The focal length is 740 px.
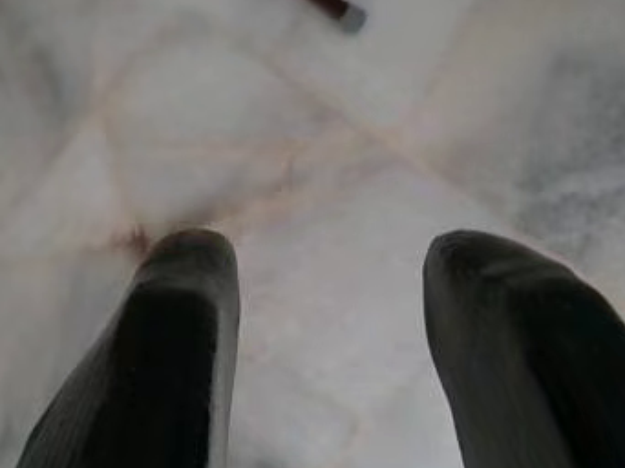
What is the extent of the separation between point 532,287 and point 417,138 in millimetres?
666

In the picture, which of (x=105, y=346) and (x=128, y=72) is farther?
(x=128, y=72)

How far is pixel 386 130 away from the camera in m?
0.73

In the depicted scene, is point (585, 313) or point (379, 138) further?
point (379, 138)

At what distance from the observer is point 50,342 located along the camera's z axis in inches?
26.45

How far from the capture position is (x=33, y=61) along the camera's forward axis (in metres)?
0.76

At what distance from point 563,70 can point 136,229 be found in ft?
1.51

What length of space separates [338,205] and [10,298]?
0.33 metres

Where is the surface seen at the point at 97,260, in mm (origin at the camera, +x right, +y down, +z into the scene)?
(-209, 25, 692)

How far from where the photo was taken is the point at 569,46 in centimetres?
78.4

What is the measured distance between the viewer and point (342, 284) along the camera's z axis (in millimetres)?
694

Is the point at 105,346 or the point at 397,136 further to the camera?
the point at 397,136

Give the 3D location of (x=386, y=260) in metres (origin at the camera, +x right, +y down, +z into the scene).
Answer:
(0.067, 0.024, 0.700)

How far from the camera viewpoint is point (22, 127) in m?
0.74

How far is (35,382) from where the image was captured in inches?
26.09

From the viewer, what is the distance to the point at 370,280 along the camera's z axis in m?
0.69

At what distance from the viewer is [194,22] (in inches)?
29.98

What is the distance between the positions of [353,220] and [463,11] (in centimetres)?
26.6

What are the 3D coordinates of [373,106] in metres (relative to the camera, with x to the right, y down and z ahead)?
(0.059, -0.128, 0.739)

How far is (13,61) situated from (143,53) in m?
0.15

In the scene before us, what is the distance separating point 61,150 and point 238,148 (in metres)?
0.18
